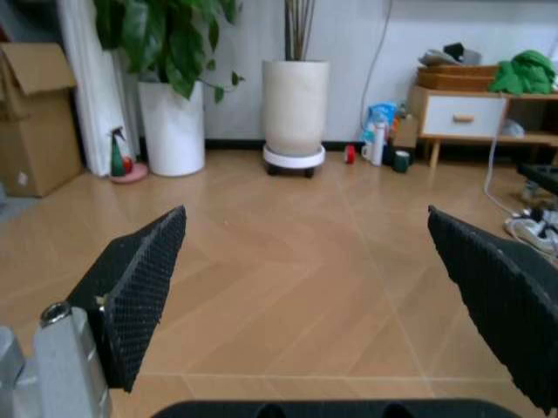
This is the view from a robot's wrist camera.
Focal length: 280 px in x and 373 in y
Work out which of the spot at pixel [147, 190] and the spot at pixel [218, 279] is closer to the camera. The spot at pixel [218, 279].
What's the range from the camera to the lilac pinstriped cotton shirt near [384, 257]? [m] Can't see any lilac pinstriped cotton shirt.
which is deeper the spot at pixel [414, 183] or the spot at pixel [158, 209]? The spot at pixel [414, 183].
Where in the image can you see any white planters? [295, 108]
